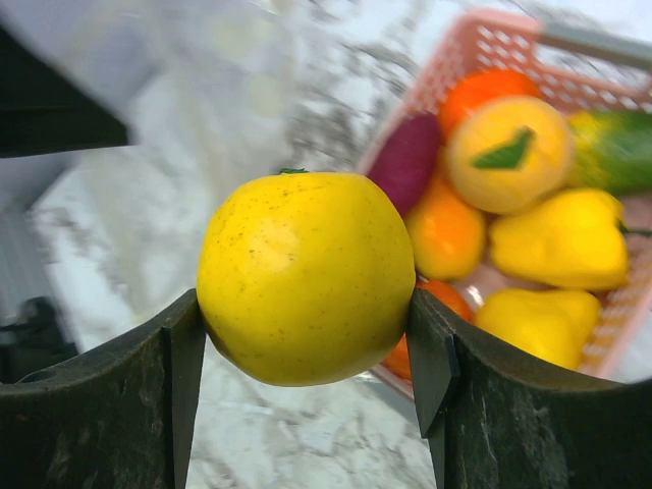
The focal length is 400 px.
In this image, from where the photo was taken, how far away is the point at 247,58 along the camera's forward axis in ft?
1.678

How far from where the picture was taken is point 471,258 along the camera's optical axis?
12.27 inches

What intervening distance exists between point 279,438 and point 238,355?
29.8 cm

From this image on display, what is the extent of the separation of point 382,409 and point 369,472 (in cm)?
5.4

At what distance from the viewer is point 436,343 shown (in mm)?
108

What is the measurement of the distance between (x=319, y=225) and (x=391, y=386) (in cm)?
21.0

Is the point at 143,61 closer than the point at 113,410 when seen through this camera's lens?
No

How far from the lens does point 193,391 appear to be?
0.123m

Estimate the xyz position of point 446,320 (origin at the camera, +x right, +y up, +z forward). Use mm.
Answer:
(32, -20, 108)

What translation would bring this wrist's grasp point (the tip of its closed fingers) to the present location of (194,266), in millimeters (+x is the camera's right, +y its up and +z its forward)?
(-148, -5, 313)

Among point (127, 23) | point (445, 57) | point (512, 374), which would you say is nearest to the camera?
point (512, 374)

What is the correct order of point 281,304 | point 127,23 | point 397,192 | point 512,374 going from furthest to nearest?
point 127,23, point 397,192, point 281,304, point 512,374

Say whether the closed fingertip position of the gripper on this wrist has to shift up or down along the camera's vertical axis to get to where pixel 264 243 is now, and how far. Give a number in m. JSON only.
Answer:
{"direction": "up", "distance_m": 0.019}

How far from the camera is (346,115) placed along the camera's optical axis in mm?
437

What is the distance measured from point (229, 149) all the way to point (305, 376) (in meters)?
0.413

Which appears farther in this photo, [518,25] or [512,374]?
[518,25]

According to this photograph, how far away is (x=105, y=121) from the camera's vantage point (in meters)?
0.238

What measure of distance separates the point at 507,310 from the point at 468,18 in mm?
231

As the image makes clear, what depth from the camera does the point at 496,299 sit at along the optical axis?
0.290 metres

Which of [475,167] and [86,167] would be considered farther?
[86,167]

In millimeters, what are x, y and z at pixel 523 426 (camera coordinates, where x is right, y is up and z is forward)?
(31, -28, 63)

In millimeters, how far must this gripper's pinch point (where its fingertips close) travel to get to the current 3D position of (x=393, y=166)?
172

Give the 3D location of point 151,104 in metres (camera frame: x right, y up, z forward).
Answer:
(-0.247, 0.199, 0.556)

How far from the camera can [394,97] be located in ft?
1.383

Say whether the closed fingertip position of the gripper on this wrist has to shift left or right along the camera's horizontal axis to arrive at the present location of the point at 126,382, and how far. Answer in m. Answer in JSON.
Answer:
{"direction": "left", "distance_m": 0.034}

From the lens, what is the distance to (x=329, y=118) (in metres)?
0.444

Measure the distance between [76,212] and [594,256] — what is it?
0.610 m
